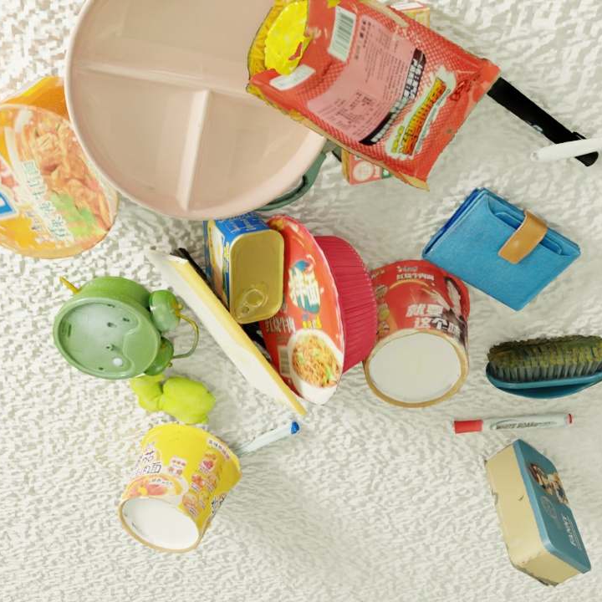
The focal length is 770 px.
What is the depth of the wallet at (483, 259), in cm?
80.5
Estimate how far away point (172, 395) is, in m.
0.924
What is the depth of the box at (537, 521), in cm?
94.5
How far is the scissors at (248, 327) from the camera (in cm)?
87.4
